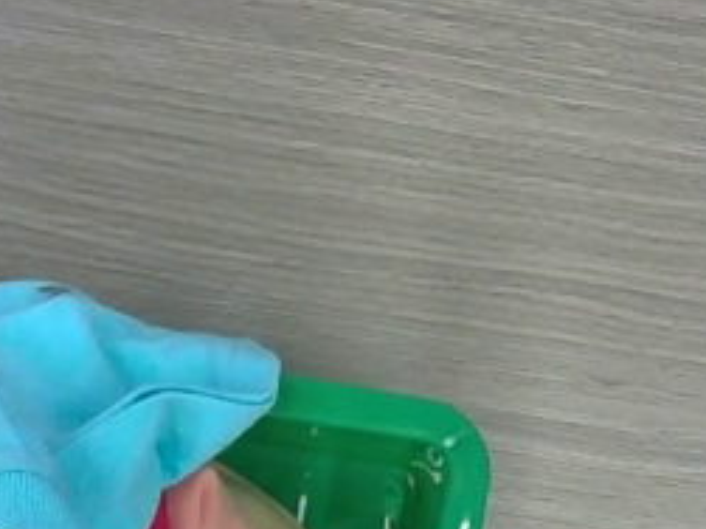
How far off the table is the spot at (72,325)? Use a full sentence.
The spot at (72,325) is 7.3 cm above the table.

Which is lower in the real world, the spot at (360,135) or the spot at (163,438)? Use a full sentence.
Of the spot at (360,135) and the spot at (163,438), the spot at (360,135) is lower.

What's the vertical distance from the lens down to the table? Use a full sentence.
The lens's height over the table is 34.7 cm.

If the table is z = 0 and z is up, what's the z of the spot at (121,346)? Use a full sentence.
Measured up from the table, the spot at (121,346) is at 6.7 cm.

